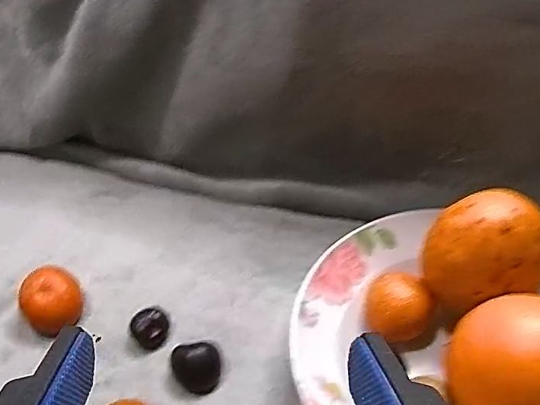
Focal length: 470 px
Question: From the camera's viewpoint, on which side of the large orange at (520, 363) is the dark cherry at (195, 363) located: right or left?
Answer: left

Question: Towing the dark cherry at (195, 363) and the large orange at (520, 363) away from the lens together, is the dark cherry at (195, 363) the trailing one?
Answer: no

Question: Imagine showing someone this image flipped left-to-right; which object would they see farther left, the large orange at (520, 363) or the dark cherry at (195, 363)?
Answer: the large orange

